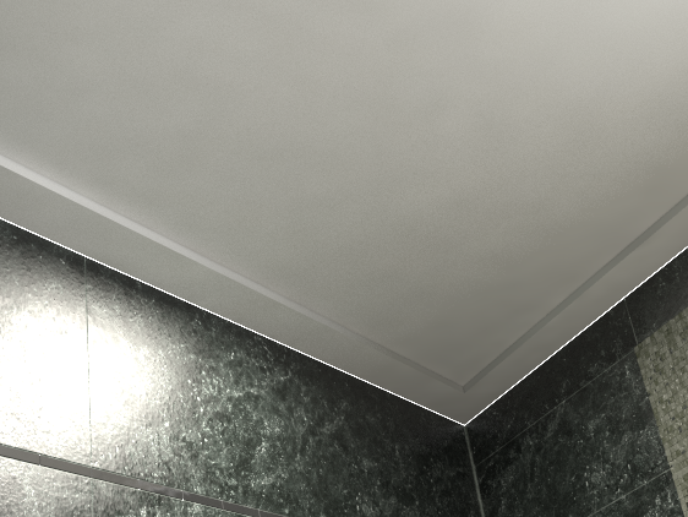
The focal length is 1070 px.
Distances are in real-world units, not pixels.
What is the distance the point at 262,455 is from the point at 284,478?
4.2 inches

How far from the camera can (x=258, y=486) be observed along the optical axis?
307cm

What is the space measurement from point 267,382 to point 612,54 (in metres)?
1.47

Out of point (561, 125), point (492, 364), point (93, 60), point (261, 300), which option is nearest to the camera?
point (93, 60)

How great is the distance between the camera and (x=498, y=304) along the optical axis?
351 cm

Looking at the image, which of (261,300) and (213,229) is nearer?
(213,229)

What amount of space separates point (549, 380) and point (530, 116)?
1421 millimetres

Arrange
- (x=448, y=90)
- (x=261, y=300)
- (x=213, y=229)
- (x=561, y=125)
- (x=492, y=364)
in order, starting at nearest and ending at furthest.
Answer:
(x=448, y=90)
(x=561, y=125)
(x=213, y=229)
(x=261, y=300)
(x=492, y=364)

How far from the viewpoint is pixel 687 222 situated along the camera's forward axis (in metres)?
3.16

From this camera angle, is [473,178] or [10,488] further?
[473,178]

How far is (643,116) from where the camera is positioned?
9.00ft

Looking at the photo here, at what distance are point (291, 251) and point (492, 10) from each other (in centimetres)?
101

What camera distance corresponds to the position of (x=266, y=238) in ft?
9.85

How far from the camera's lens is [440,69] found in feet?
8.19

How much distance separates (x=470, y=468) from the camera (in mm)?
4173

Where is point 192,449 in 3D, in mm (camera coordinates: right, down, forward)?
(-405, 515, 2913)

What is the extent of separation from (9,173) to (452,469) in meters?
2.13

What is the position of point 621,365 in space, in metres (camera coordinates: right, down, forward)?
(0.93, 0.36, 3.49)

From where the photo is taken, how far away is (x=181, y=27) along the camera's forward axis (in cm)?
230

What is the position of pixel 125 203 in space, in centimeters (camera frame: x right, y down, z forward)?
(-55, -13, 279)

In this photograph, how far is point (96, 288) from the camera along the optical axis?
289 centimetres

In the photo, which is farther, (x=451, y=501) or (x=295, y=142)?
(x=451, y=501)

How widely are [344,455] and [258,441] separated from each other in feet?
1.41
